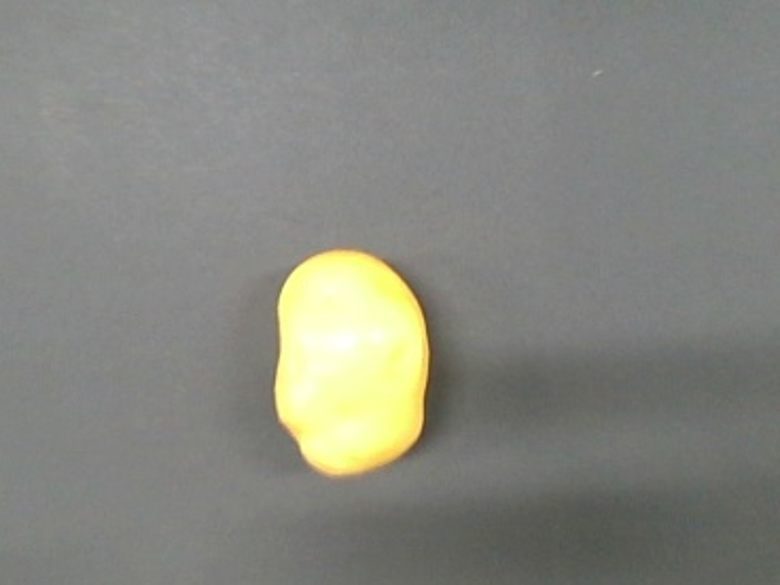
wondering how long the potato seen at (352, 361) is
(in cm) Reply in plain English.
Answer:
Along its longest axis, the potato seen at (352, 361) measures 9.4 cm.
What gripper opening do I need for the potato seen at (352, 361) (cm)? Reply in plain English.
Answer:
The potato seen at (352, 361) measures 6.3 cm across.
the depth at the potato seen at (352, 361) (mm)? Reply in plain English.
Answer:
Looking through the camera, the potato seen at (352, 361) is about 331 mm away.
